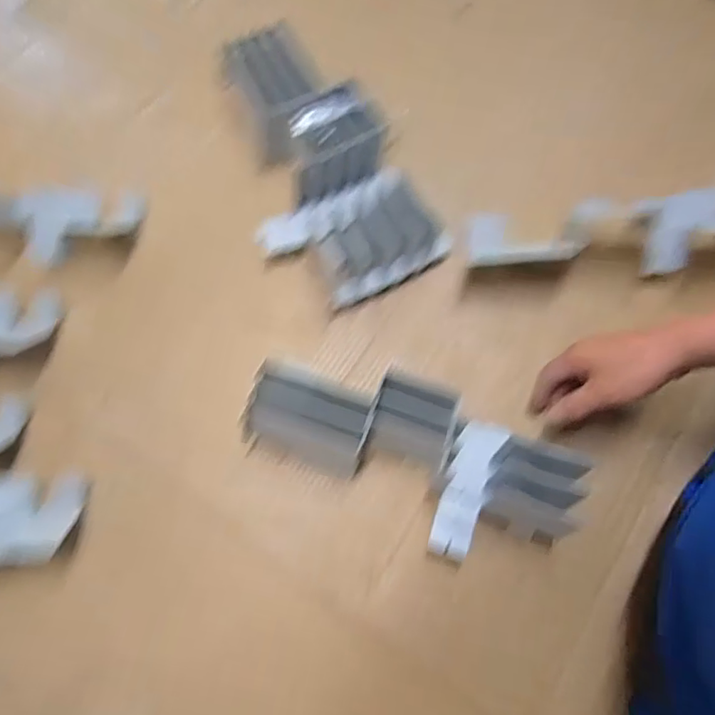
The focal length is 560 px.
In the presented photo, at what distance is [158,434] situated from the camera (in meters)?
0.587

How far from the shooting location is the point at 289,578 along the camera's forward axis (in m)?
0.559

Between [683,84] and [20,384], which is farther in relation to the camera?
[683,84]

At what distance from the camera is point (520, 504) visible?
54.1 cm

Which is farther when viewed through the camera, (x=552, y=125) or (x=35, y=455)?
(x=552, y=125)

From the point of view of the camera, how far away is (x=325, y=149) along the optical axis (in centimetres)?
60.5

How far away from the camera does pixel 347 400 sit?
0.523 m

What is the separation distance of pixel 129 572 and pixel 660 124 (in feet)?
2.968

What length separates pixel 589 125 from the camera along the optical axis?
82.4 cm

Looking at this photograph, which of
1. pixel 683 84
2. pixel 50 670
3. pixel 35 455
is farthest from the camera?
pixel 683 84

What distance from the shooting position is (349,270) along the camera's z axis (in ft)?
2.043

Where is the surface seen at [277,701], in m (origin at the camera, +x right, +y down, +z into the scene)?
(-0.072, 0.307, 0.503)

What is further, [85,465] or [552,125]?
[552,125]

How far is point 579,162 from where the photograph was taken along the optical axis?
857mm

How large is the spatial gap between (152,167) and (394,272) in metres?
0.336

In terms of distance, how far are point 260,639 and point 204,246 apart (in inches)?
16.47

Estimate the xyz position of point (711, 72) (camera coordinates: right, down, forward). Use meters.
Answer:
(0.505, -0.406, 0.803)

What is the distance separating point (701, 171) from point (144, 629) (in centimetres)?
95.1

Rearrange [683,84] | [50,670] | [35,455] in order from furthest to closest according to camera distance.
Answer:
[683,84]
[35,455]
[50,670]

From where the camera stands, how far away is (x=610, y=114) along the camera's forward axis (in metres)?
0.815

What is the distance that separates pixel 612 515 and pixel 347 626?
0.970 ft

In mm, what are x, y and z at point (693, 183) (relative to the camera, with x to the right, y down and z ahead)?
(514, -267, 862)

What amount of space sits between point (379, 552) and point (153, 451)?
0.254m
